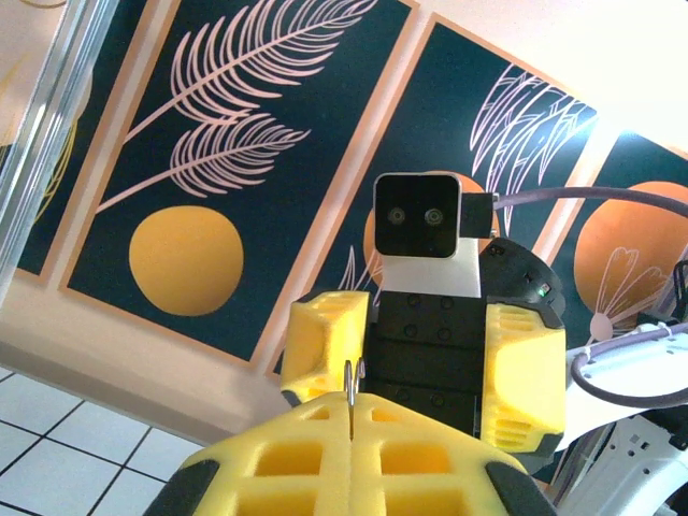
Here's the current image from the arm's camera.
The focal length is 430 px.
(1) How far back from the lens is the surface at (144, 370)? Answer in cm.
Solution: 68.5 cm
(2) Depth check: which is nearer the camera, the surface at (174, 154) or the surface at (295, 307)?
Solution: the surface at (295, 307)
(3) Say whether the surface at (372, 357) sits closer to the lens than the surface at (672, 168) does. Yes or no?
Solution: yes
(4) At what distance from the camera does the surface at (337, 311) appear? Answer in cm.
Solution: 15.5 cm
(5) How far from the surface at (165, 105) is the surface at (174, 154)? Answer in cm.
Solution: 7.1 cm
(6) Camera-to-surface at (165, 105) range? Answer in cm.
Solution: 63.1 cm
(7) If you stretched a string from the surface at (144, 370) straight to the surface at (672, 168), how long would it be? Answer in cm.
Solution: 93.4 cm
